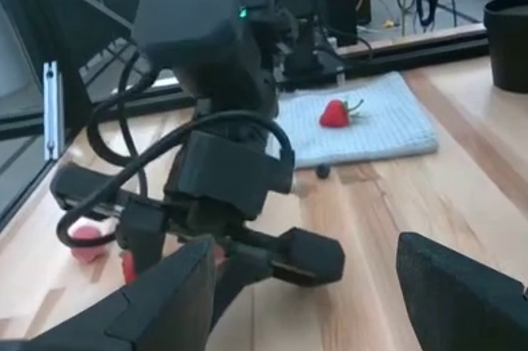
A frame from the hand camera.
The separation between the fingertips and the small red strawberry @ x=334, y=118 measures forty-one centimetres.
